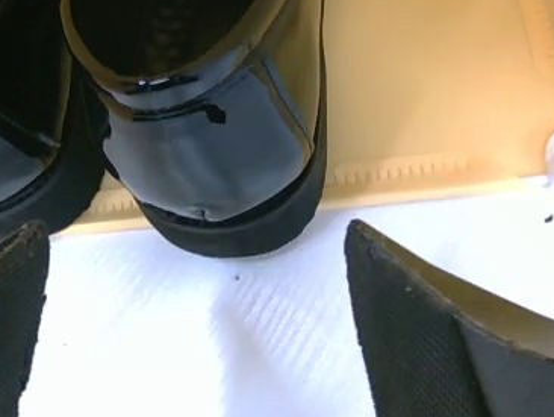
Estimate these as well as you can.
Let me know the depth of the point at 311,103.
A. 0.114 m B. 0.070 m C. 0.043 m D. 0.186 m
D. 0.186 m
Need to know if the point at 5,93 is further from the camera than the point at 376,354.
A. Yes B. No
A. Yes
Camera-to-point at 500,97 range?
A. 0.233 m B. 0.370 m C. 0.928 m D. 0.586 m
A. 0.233 m
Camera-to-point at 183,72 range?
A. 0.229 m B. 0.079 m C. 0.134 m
C. 0.134 m
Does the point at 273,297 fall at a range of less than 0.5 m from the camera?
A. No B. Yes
B. Yes
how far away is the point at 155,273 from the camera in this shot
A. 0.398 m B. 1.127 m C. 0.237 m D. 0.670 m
C. 0.237 m
